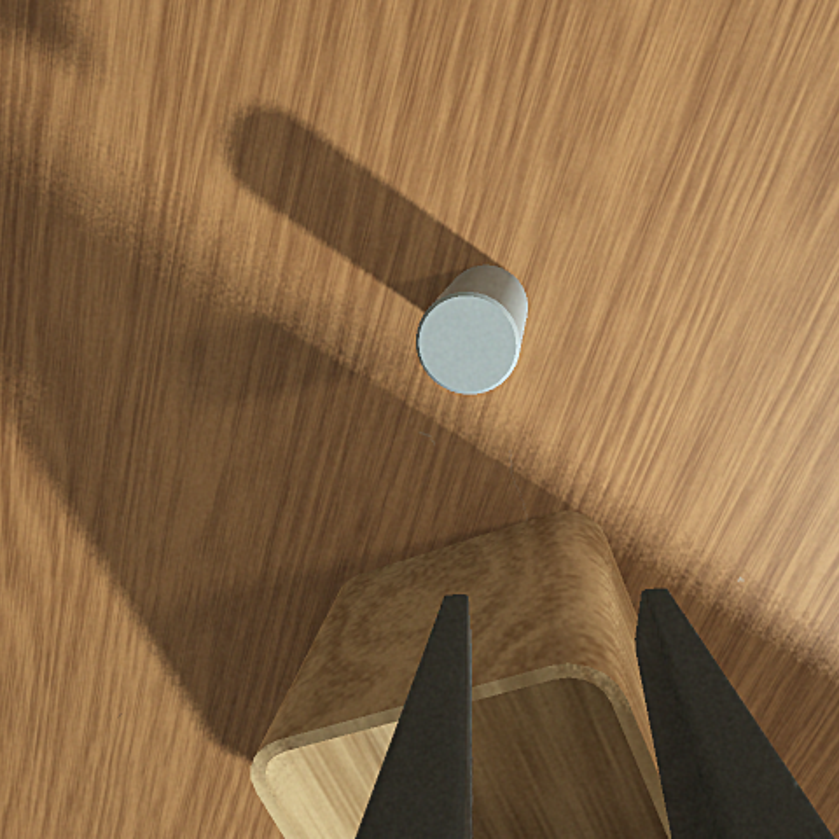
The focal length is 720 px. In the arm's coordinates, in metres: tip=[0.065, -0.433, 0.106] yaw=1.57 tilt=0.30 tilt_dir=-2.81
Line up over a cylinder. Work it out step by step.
Cylinder: at (474, 331)
Going straight down, the gripper lands at: (555, 400)
Error right in the image ≈ -0.020 m
Error up in the image ≈ 0.034 m
Image right, in the arm's axes = (cos(yaw), sin(yaw)) = (cos(1.57), sin(1.57)) = (0.001, 1.000)
Image up, in the arm's axes = (-sin(yaw), cos(yaw)) = (-1.000, 0.001)
Move = error right × image right + error up × image up = -0.020 × (0.001, 1.000) + 0.034 × (-1.000, 0.001) = (-0.034, -0.020) m
Target = tip + move = (0.065, -0.433) + (-0.034, -0.020) = (0.031, -0.453) m
Length of the move = √((-0.034)² + (-0.020)²) = 0.039 m
Lined up already (within 0.02 m)? 0.039 ≥ 0.02, so no
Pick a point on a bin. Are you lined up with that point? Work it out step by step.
Bin: at (521, 738)
Going straight down, the gripper lands at: (555, 400)
Error right in the image ≈ -0.014 m
Error up in the image ≈ -0.135 m
Image right, in the arm's axes = (cos(yaw), sin(yaw)) = (cos(1.57), sin(1.57)) = (0.001, 1.000)
Image up, in the arm's axes = (-sin(yaw), cos(yaw)) = (-1.000, 0.001)
Move = error right × image right + error up × image up = -0.014 × (0.001, 1.000) + (-0.135) × (-1.000, 0.001) = (0.135, -0.014) m
Target = tip + move = (0.065, -0.433) + (0.135, -0.014) = (0.200, -0.447) m
Length of the move = √(0.135² + (-0.014)²) = 0.136 m
Lined up (within 0.02 m)? 0.136 ≥ 0.02, so no
